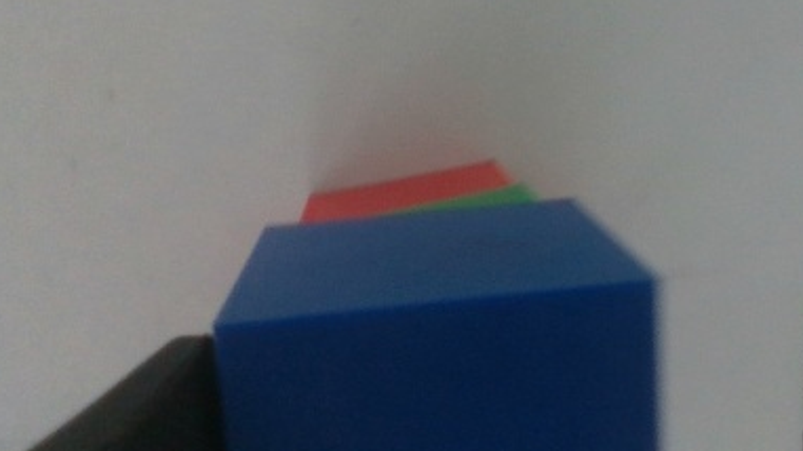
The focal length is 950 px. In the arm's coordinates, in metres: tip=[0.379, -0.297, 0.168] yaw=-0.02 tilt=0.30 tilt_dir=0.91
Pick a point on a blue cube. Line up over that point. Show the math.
Blue cube: at (443, 376)
Going straight down, the gripper lands at: (516, 384)
Gap right in the image ≈ -0.010 m
Gap up in the image ≈ 0.002 m
Image right, in the arm's axes = (cos(yaw), sin(yaw)) = (cos(-0.02), sin(-0.02)) = (1.000, -0.020)
Image up, in the arm's axes = (-sin(yaw), cos(yaw)) = (0.020, 1.000)
Move = gap right × image right + gap up × image up = -0.010 × (1.000, -0.020) + 0.002 × (0.020, 1.000) = (-0.010, 0.002) m
Goal = tip + move = (0.379, -0.297) + (-0.010, 0.002) = (0.369, -0.295) m
Distance to move = √((-0.010)² + 0.002²) = 0.010 m
Lined up before the move (within 0.02 m)? 0.010 < 0.02, so yes
